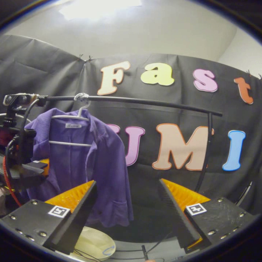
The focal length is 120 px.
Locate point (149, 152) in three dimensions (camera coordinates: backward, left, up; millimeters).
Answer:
(-654, -107, -141)

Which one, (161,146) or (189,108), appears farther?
(161,146)

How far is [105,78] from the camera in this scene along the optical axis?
0.855 meters

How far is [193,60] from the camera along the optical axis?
0.689 metres

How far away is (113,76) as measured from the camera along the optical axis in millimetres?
835

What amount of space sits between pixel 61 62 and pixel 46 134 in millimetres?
923

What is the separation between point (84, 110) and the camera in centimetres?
36.2

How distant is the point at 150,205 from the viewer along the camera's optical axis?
0.602 metres

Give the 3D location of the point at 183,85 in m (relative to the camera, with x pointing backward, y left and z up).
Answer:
(-0.677, -0.358, 0.347)

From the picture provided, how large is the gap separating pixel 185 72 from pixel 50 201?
0.964 meters

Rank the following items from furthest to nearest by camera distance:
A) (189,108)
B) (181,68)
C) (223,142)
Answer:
1. (181,68)
2. (223,142)
3. (189,108)

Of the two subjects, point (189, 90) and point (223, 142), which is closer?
point (223, 142)

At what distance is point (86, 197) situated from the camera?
0.301ft

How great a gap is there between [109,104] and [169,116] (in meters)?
0.421

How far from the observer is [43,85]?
0.589 m

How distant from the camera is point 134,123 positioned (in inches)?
27.82

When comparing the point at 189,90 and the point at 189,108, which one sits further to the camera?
the point at 189,90

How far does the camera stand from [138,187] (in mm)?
645

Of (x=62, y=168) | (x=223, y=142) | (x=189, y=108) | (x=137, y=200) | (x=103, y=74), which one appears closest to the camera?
(x=62, y=168)

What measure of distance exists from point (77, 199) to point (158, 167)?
1.993 ft

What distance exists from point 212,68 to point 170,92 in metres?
0.525

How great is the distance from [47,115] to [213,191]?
0.950 metres

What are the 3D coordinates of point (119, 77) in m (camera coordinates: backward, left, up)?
(-0.817, 0.086, 0.477)
